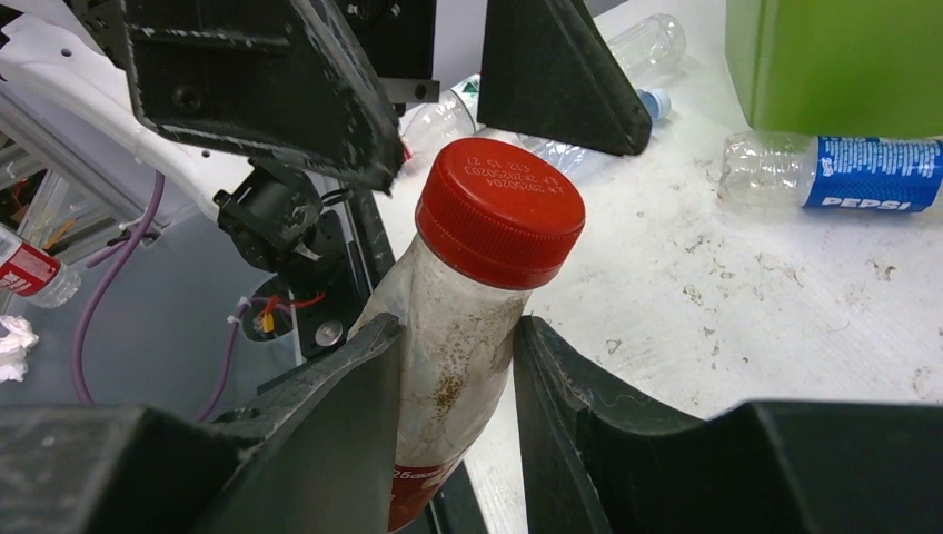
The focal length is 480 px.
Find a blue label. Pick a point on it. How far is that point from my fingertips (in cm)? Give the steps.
Where the fingertips would meet: pixel (458, 325), depth ≈ 14.9 cm
Blue label: pixel (879, 172), depth ≈ 35.4 cm
Forward = object depth - fingertip depth = 35.4 - 14.9 = 20.5 cm
Right of the fingertips ≈ 30.9 cm
Down from the fingertips ≈ -8.8 cm
Straight-line distance = sqrt(forward^2 + right^2 + down^2) = sqrt(20.5^2 + 30.9^2 + (-8.8)^2) = 38.1 cm
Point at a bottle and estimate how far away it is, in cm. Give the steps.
Location: (787, 169)
Edge pixels: (829, 206), (832, 136)
Apparent size = sqrt((832 - 829)^2 + (206 - 136)^2) = 70 px
Physical size ≈ 5.4 cm
Depth = focal length * physical size / apparent size = 480 * 5.4 / 70 = 37.0 cm
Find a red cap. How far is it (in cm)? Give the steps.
Location: (499, 211)
Edge pixels: (428, 179), (569, 250)
Apparent size = sqrt((569 - 428)^2 + (250 - 179)^2) = 158 px
Physical size ≈ 3.6 cm
Depth = focal length * physical size / apparent size = 480 * 3.6 / 158 = 10.9 cm
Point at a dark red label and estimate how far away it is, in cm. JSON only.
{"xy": [28, 272], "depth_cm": 63.1}
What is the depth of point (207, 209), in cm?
42.2
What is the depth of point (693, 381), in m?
0.35
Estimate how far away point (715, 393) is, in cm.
34.5
